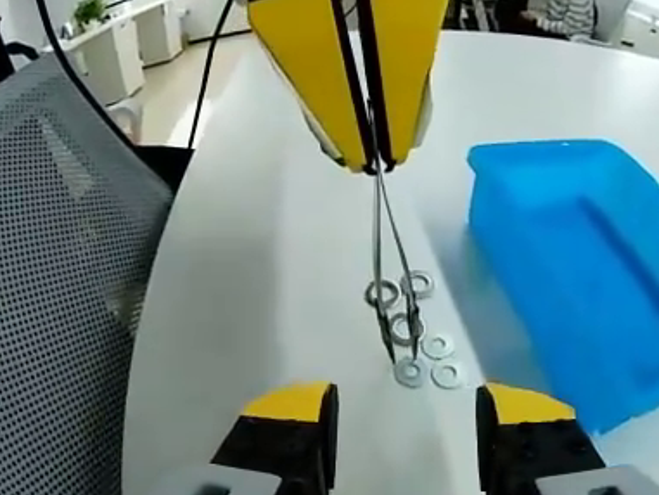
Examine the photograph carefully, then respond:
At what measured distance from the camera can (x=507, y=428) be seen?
0.07 metres

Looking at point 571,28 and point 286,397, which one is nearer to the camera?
point 286,397

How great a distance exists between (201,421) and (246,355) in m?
0.04

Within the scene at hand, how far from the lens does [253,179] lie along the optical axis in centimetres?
28.5

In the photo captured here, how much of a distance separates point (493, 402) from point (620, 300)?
5.56 inches

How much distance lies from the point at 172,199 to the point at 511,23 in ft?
7.92

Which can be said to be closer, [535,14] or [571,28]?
[571,28]

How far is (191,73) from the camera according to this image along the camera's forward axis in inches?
117.93

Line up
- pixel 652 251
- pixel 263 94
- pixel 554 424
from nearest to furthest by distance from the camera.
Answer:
1. pixel 554 424
2. pixel 652 251
3. pixel 263 94

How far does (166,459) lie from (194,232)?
152 mm

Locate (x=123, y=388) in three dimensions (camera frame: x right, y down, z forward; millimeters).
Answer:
(-137, 90, 197)

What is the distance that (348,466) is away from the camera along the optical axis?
0.13 m

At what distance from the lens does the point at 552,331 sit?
136mm

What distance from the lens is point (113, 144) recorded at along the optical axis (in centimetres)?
23.4

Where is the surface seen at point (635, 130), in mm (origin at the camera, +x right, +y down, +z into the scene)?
(359, -139, 306)

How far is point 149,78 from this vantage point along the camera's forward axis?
10.316 ft

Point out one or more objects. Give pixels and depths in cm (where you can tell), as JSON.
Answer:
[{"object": "tweezers", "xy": [377, 250]}, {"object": "washers", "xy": [405, 338], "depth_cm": 17.3}]

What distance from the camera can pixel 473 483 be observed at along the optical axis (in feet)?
0.39
